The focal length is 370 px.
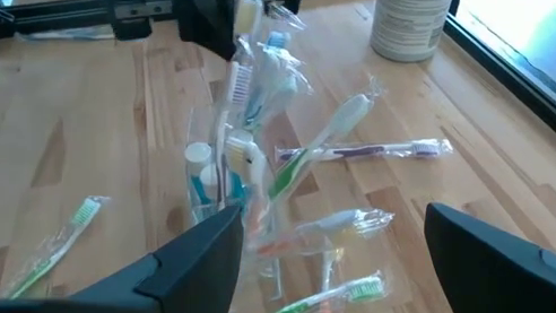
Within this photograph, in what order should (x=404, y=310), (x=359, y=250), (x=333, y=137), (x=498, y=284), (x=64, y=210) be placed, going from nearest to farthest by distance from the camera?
(x=498, y=284) < (x=333, y=137) < (x=404, y=310) < (x=359, y=250) < (x=64, y=210)

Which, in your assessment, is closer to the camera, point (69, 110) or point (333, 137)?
point (333, 137)

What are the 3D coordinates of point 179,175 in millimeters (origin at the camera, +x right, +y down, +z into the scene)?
(-110, 22, 420)

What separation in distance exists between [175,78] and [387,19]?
1.053 feet

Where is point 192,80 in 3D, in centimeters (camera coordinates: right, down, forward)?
(-12.1, -10.9, 53.5)

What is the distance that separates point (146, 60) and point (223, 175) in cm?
37.0

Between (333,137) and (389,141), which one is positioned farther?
(389,141)

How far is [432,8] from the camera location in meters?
0.486

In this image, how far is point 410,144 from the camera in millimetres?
434

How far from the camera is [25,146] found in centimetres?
46.0

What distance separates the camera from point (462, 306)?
3.27 inches

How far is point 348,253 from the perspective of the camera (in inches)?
13.60

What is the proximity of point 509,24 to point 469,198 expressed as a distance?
2528 mm

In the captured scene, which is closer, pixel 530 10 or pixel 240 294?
pixel 240 294

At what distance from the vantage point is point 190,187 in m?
0.311

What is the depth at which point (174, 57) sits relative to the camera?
1.891 feet

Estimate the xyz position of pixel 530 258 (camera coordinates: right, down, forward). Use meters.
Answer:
(0.049, 0.020, 0.067)

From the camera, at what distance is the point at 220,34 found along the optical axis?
12.39 inches

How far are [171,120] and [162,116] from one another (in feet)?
0.046

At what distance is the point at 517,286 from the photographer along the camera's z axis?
64 millimetres

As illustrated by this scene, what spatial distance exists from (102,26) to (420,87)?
1.758ft

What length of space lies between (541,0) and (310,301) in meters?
3.176

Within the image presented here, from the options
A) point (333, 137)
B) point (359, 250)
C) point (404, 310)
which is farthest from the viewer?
point (359, 250)
